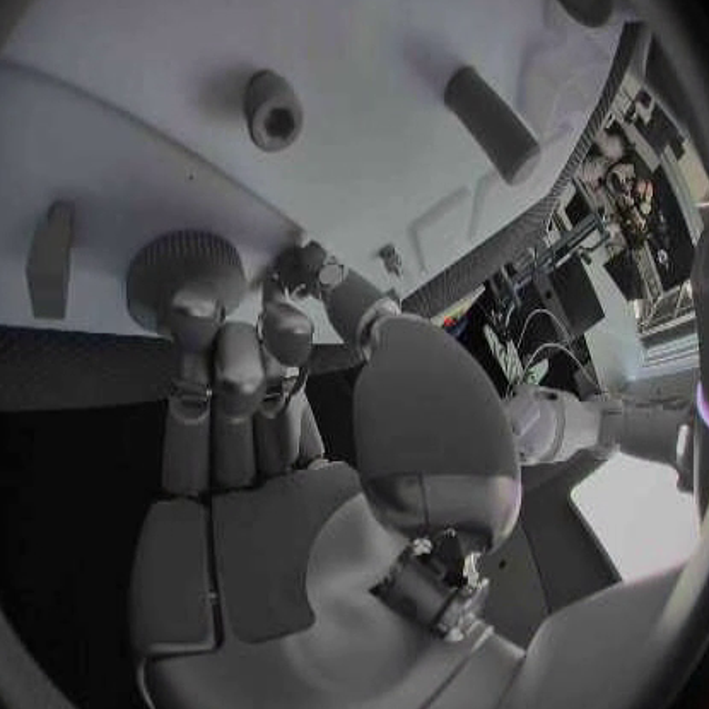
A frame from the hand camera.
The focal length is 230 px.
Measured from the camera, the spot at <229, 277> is 93mm away.
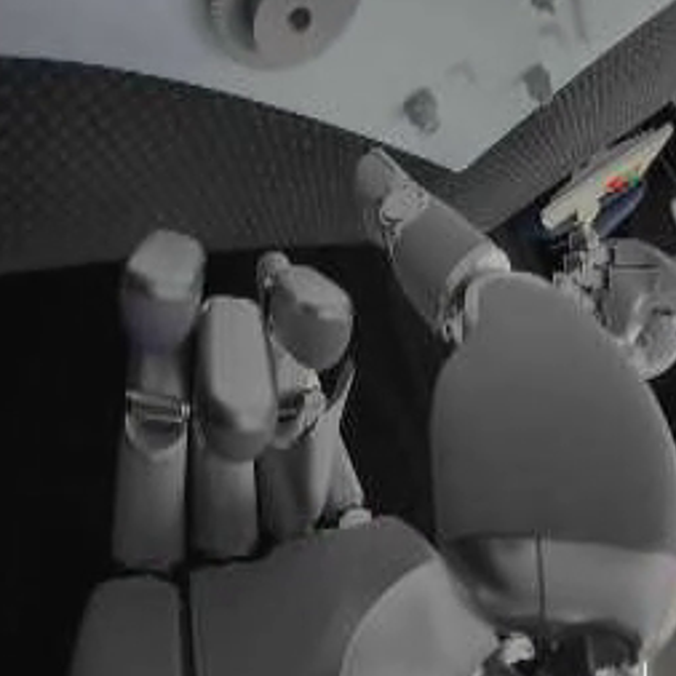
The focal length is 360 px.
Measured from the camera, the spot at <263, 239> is 313mm away.
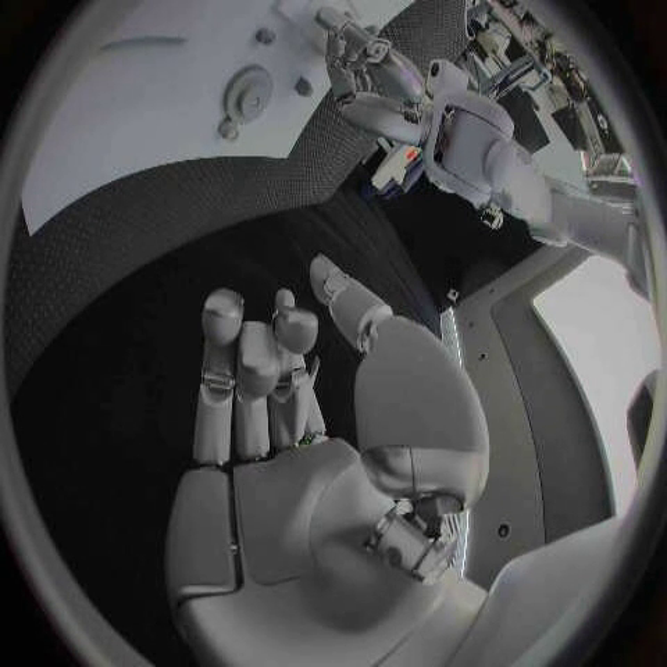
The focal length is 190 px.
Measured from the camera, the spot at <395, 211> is 2259mm away.
